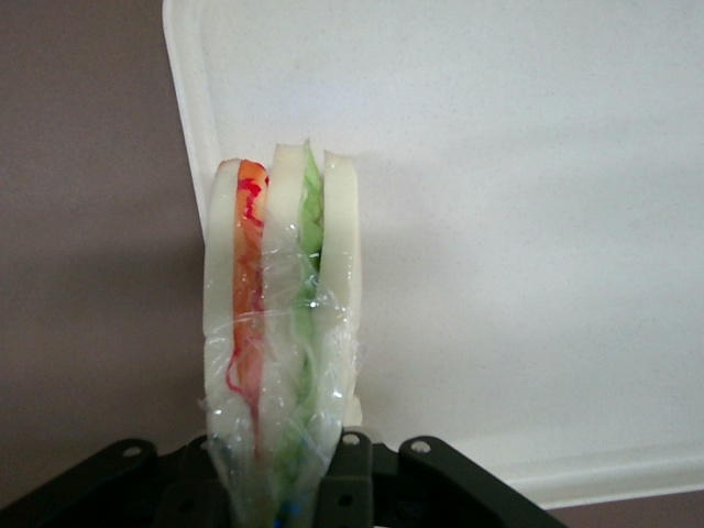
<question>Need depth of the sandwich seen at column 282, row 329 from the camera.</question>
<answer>0.112 m</answer>
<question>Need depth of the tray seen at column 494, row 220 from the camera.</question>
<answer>0.193 m</answer>
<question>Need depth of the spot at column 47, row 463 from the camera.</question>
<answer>0.209 m</answer>
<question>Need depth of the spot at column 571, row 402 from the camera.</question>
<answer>0.209 m</answer>
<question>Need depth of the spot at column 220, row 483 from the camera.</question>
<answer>0.093 m</answer>
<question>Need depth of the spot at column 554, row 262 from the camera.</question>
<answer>0.197 m</answer>
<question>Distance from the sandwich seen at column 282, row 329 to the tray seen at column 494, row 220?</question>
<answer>0.121 m</answer>
